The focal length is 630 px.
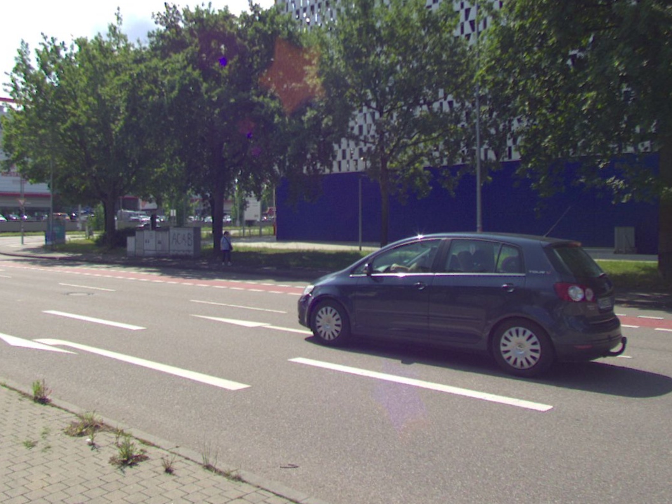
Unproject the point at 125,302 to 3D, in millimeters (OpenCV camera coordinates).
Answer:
(-4519, 1062, 13234)

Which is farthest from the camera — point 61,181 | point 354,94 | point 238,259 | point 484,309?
point 61,181

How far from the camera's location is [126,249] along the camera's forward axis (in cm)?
4193

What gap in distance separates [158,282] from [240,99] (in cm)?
968

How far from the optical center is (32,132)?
34.0 meters

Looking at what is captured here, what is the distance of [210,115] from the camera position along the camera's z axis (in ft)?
86.5

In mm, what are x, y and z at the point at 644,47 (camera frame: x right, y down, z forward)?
(7365, -4796, 15787)

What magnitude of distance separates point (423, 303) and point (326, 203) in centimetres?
3773

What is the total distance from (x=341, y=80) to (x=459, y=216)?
1806 cm

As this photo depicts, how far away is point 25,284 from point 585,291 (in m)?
15.3

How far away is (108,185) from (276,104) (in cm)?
1740

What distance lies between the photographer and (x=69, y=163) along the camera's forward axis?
43290 mm

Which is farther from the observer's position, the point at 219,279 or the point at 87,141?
the point at 87,141

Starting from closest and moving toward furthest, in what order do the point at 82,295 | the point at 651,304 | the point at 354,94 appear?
the point at 651,304 → the point at 82,295 → the point at 354,94

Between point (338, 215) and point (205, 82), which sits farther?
point (338, 215)

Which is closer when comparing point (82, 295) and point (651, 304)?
point (651, 304)

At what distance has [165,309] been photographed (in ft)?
40.7

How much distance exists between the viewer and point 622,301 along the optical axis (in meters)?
6.62

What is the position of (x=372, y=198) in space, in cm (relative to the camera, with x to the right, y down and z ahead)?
(234, -349, 4285)

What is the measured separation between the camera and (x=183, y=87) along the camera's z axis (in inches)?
1009

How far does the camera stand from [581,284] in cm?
681

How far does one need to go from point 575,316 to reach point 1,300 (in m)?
11.3

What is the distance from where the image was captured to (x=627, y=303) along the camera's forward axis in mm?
6597
